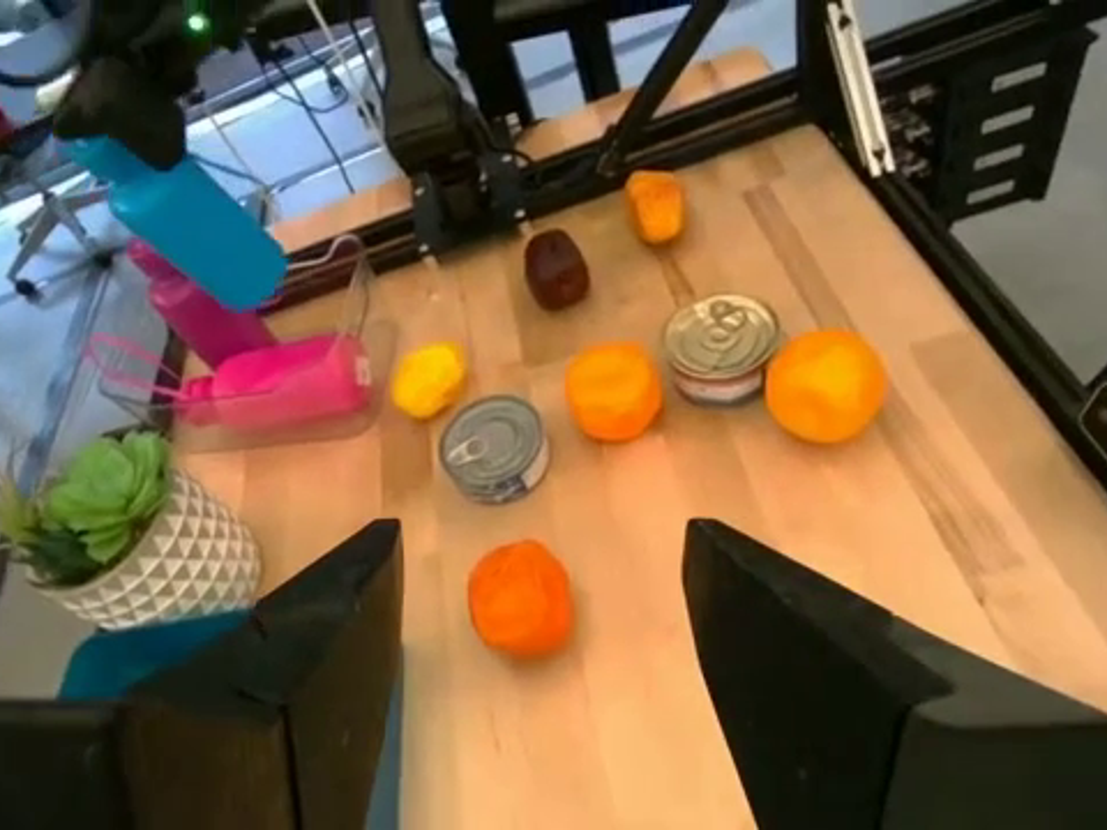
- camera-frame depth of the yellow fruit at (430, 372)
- 0.669 meters.
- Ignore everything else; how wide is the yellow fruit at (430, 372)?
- 0.071 meters.
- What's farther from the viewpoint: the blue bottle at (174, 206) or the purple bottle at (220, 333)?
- The purple bottle.
